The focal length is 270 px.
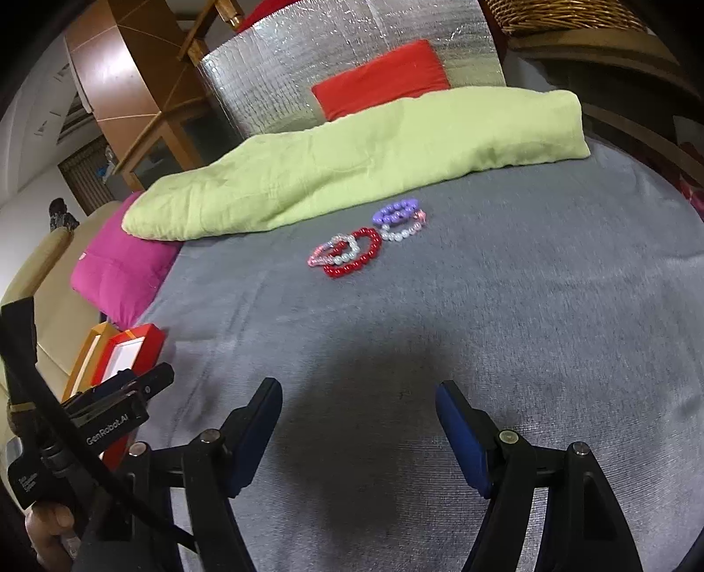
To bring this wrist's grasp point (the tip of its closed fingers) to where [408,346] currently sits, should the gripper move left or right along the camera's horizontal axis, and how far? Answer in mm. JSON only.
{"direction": "right", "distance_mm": 33}

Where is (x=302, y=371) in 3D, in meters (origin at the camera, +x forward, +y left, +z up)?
(0.192, 0.039, -0.045)

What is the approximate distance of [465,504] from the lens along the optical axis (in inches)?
3.83

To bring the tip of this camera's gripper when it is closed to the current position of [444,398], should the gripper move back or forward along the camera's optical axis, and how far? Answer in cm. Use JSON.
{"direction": "back", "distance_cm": 2.9}

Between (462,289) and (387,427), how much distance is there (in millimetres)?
110

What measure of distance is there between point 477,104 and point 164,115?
0.94m

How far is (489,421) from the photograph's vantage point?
7.9 centimetres

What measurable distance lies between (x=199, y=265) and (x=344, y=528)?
18.61 inches

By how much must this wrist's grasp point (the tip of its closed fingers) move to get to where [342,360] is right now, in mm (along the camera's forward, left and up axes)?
(56, 10, 1)

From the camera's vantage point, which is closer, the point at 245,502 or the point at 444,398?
the point at 444,398

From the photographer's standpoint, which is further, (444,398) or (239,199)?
(239,199)

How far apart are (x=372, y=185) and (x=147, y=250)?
0.51 m

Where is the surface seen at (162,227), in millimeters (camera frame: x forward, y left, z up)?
(409, 379, 161)

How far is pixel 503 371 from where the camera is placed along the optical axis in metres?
0.14

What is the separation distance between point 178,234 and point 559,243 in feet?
1.89

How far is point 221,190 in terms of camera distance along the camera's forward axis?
37.2 cm

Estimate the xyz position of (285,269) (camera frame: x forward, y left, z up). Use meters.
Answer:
(0.300, 0.081, 0.046)

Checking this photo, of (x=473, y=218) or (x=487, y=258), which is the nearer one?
(x=487, y=258)

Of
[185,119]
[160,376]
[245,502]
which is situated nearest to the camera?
[245,502]

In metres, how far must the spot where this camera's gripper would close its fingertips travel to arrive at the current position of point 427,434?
0.05

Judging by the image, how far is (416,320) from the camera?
183 mm

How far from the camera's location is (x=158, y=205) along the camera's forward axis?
15.49 inches

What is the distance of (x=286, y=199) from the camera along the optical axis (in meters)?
0.36

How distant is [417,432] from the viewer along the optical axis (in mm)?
133

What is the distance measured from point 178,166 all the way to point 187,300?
28.47 inches

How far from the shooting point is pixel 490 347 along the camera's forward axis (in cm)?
14.9

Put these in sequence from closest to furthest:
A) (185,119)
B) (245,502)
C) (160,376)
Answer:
(245,502), (160,376), (185,119)
